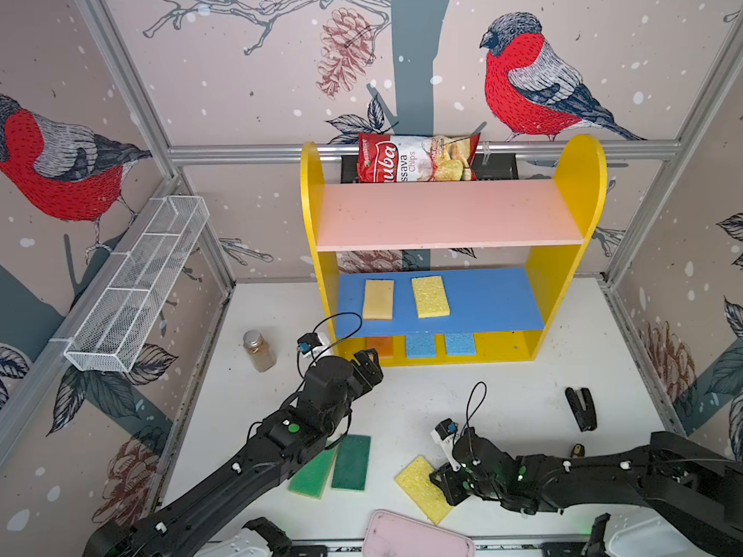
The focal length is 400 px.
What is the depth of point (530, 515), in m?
0.627
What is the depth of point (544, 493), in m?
0.596
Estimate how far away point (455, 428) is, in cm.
77.7
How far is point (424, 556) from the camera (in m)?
0.734
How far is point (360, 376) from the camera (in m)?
0.702
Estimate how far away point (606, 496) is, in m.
0.528
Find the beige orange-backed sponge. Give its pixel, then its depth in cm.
(378, 304), 96.2 cm
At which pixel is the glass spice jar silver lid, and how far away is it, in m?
(263, 357), 0.980 m
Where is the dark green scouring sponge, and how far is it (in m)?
(352, 456), 0.869 m
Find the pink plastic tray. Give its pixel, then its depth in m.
(402, 546), 0.749 m
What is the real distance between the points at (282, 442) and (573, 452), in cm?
63.9
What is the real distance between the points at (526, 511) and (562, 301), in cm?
44.2
